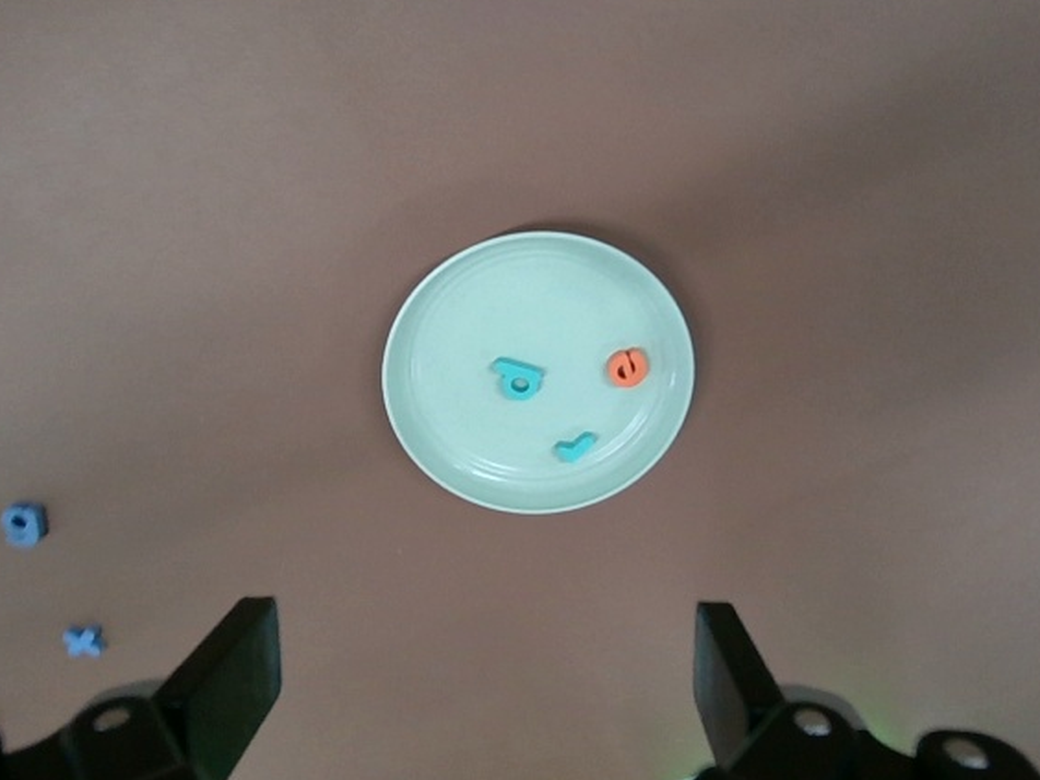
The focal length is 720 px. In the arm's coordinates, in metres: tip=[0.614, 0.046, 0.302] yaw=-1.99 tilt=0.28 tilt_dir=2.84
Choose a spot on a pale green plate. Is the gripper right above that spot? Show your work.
Pale green plate: at (555, 301)
Spot straight below the gripper: (500, 268)
Error right in the image: about 0.034 m
Error up in the image: about -0.023 m
Image right, in the arm's axes = (cos(yaw), sin(yaw)) = (cos(-1.99), sin(-1.99)) = (-0.407, -0.913)
Image up, in the arm's axes = (-sin(yaw), cos(yaw)) = (0.913, -0.407)
Move = error right * image right + error up * image up = 0.034 * (-0.407, -0.913) + (-0.023) * (0.913, -0.407) = (-0.035, -0.022) m
Goal = tip + move = (0.614, 0.046) + (-0.035, -0.022) = (0.579, 0.024) m
Length of the move = sqrt((-0.035)^2 + (-0.022)^2) = 0.041 m
Lined up (within 0.02 m)? 0.041 >= 0.02, so no
